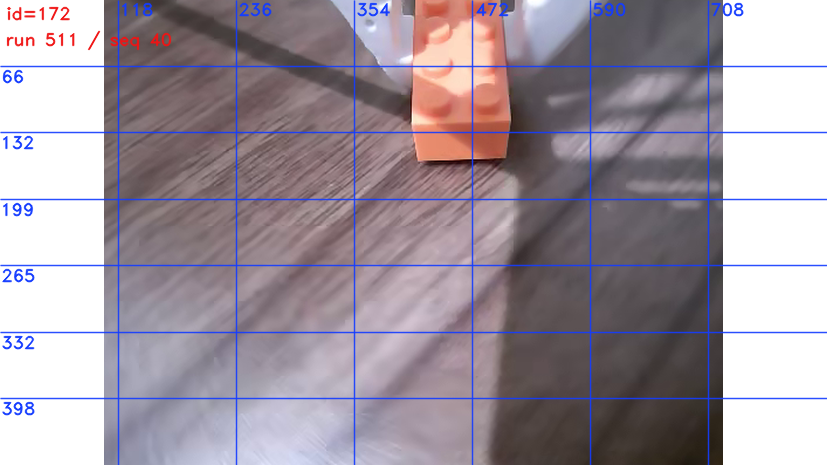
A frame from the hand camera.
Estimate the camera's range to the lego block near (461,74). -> 0.083 meters.
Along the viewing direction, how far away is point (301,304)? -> 0.087 meters.
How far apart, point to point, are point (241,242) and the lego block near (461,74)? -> 0.059 meters.
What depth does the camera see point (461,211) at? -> 0.091 meters.
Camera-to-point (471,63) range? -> 0.083 meters.
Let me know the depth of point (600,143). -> 0.095 meters.
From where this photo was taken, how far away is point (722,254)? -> 0.082 meters.
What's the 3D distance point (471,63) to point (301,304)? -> 0.060 meters.
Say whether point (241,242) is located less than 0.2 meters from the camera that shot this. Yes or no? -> Yes.
